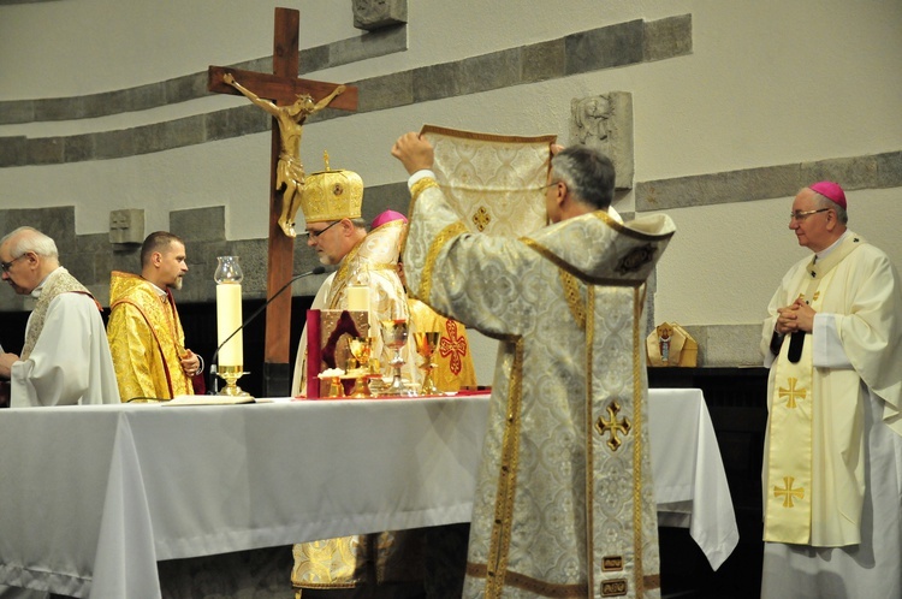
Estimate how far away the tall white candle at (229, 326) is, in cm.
347.7
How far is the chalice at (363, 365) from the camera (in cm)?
364.1
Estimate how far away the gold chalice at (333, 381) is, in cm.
363.5
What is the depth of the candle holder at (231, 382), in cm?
345.1
